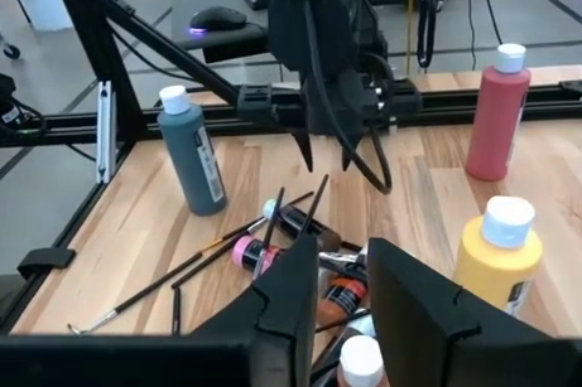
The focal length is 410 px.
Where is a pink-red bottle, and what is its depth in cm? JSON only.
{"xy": [504, 76], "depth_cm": 44.0}
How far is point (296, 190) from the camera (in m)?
0.539
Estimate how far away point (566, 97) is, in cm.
63.2
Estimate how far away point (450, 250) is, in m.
0.437
